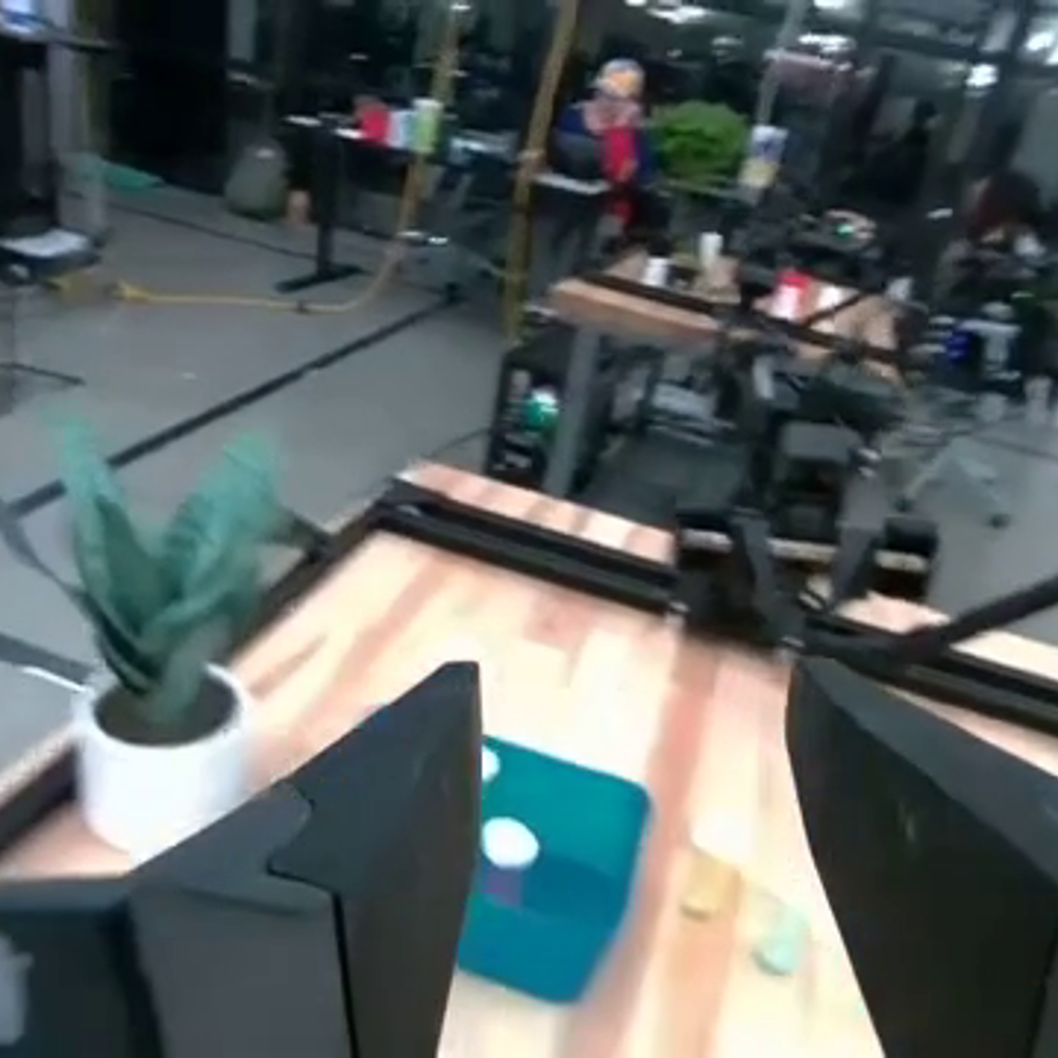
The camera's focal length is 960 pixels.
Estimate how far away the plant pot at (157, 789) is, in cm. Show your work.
Actual span ≈ 8.9 cm
Opposite edges: (79, 767), (243, 759)
Span in pixels = √((243 - 79)² + (767 - 759)²) = 164 px
Distance = focal length · actual span / span in pixels = 960 · 8.9 / 164 = 52.1 cm
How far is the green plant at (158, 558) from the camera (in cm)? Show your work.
Actual span ≈ 12.5 cm
Opposite edges: (83, 612), (276, 477)
Span in pixels = √((276 - 83)² + (612 - 477)²) = 236 px
Distance = focal length · actual span / span in pixels = 960 · 12.5 / 236 = 50.8 cm
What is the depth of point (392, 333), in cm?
483.2
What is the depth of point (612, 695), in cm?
81.3
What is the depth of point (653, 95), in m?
3.929
